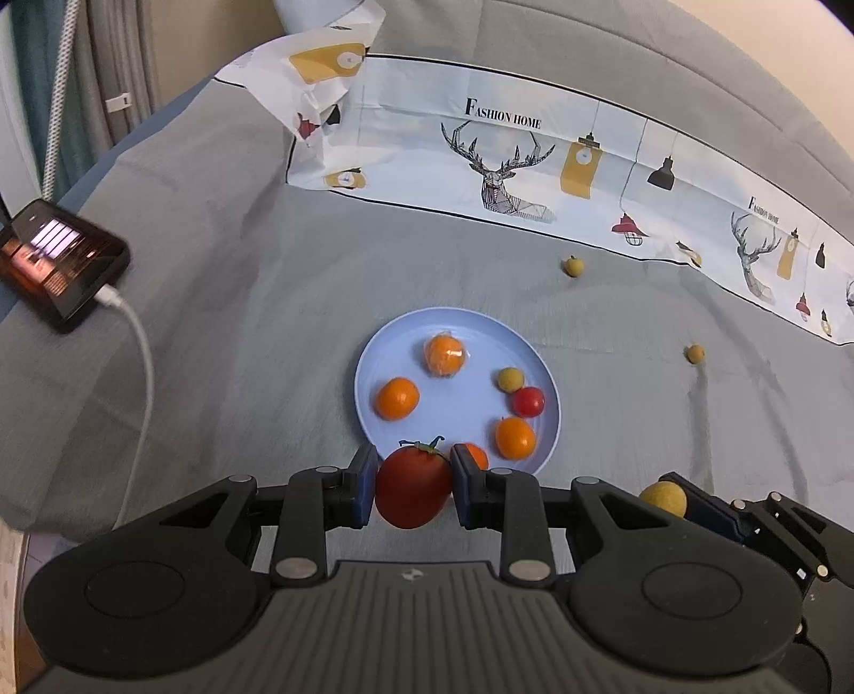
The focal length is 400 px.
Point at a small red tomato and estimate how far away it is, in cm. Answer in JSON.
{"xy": [528, 402], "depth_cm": 36.3}
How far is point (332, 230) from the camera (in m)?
0.474
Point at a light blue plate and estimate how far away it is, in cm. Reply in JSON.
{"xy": [459, 411], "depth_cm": 36.5}
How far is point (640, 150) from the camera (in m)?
0.542
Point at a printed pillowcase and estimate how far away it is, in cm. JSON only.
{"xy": [534, 160], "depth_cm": 59.2}
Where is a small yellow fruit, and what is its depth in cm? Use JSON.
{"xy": [509, 379], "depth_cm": 37.8}
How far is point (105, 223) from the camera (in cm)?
21.6
